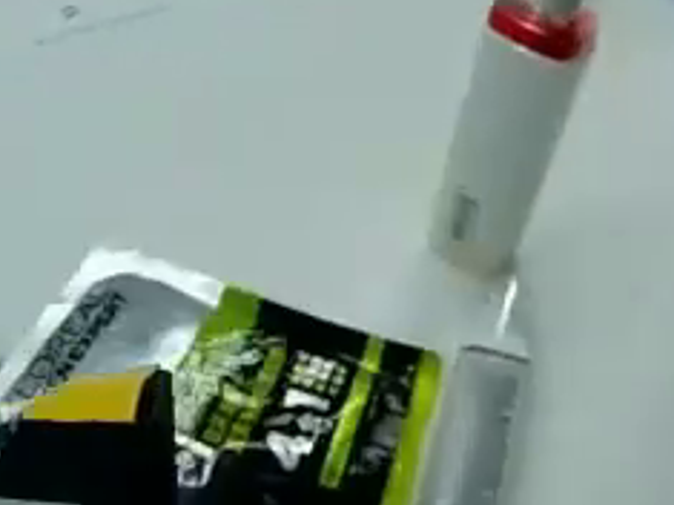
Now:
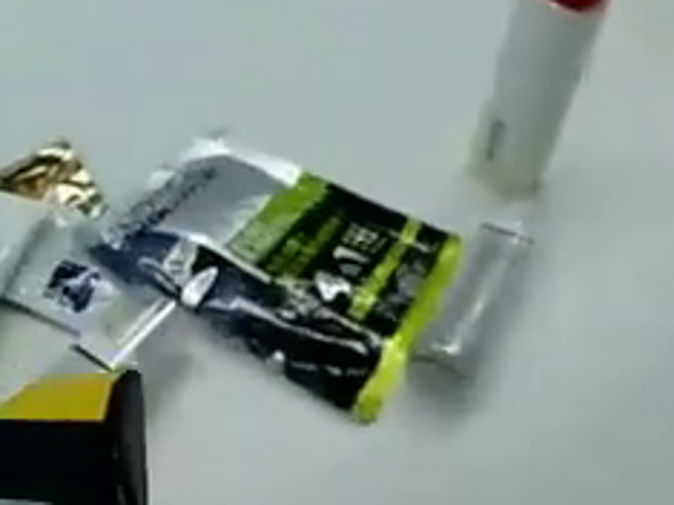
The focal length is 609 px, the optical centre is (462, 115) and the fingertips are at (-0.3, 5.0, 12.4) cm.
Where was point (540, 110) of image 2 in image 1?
[515, 179]
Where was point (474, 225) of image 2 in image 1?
[454, 346]
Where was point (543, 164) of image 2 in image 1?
[518, 239]
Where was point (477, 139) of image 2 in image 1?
[437, 216]
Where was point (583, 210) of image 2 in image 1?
[562, 285]
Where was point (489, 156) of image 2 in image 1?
[455, 235]
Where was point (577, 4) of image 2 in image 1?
[560, 50]
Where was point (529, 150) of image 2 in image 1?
[503, 226]
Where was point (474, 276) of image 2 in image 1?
[465, 418]
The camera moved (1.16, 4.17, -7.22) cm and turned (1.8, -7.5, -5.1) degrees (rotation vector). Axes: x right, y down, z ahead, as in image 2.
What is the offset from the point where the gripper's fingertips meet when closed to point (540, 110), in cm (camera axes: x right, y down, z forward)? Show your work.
Same point in image 1: (515, 179)
Lens distortion: small
Corrected for the turn = (515, 179) rotated by (-1.8, 7.5, 5.1) degrees = (590, 208)
Parallax in y = 208 − 110 = 98 px
Pixels from centre = 208 − 115 = 93 px
Depth = (focal length × move down − pixels from centre × move ahead) / parallax = (609 × 4.17 − 93 × (-7.22)) / 98 = (2539.53 − (-671.46)) / 98 = 3210.99 / 98 = 32.8 cm
Right of the camera = (x − centre x) × depth / focal length = (540 − 462) × 32.8 / 609 = 4.2 cm
Down from the camera = (y − centre y) × depth / focal length = (110 − 115) × 32.8 / 609 = -0.3 cm
Offset = (right, down, depth) − fingertips = (4.2, -0.3, 32.8) − (-0.3, 5.0, 12.4) = (4.5, -5.3, 20.4) cm
Between the fingers? no
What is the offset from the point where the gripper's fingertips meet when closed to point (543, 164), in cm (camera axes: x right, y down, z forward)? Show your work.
Same point in image 1: (518, 239)
Lens distortion: small
Corrected for the turn = (518, 239) rotated by (-1.8, 7.5, 5.1) degrees = (588, 270)
Parallax in y = 270 − 164 = 106 px
Pixels from centre = 270 − 115 = 155 px
Depth = (focal length × move down − pixels from centre × move ahead) / parallax = (609 × 4.17 − 155 × (-7.22)) / 106 = (2539.53 − (-1119.1)) / 106 = 3658.63 / 106 = 34.5 cm
Right of the camera = (x − centre x) × depth / focal length = (543 − 462) × 34.5 / 609 = 4.6 cm
Down from the camera = (y − centre y) × depth / focal length = (164 − 115) × 34.5 / 609 = 2.8 cm
Offset = (right, down, depth) − fingertips = (4.6, 2.8, 34.5) − (-0.3, 5.0, 12.4) = (4.9, -2.2, 22.1) cm
Between the fingers? no
